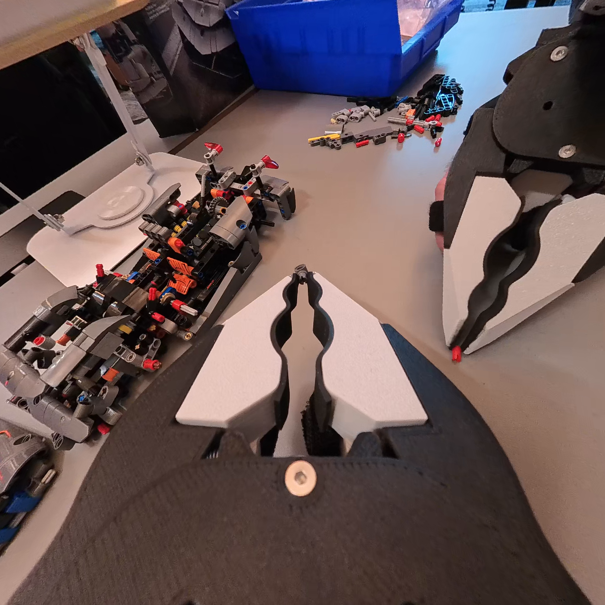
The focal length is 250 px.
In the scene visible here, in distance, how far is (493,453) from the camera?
5.7cm

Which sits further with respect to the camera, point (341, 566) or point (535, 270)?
point (535, 270)

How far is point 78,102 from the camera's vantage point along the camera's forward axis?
2.224 feet

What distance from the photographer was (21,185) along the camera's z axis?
0.751m

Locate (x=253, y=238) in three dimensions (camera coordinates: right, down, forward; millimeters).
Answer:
(-43, -57, 225)

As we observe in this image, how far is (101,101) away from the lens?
0.718 meters

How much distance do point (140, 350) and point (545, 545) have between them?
21.4 centimetres

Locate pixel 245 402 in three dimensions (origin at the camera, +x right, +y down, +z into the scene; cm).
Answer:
(-1.5, 2.7, 6.7)

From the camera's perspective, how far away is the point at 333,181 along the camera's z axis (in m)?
0.289

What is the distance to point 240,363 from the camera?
79 mm

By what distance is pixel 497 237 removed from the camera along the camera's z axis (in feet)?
0.457

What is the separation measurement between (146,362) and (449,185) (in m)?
0.231

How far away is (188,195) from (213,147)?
0.257 feet

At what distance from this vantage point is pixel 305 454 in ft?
0.508

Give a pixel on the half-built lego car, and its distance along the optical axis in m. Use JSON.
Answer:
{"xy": [157, 278], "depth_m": 0.201}

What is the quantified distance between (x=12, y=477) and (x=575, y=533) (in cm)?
30.7

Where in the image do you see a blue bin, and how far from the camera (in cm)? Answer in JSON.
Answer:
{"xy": [327, 42], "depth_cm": 34.4}

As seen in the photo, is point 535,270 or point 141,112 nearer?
point 535,270

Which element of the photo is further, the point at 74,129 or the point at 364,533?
the point at 74,129
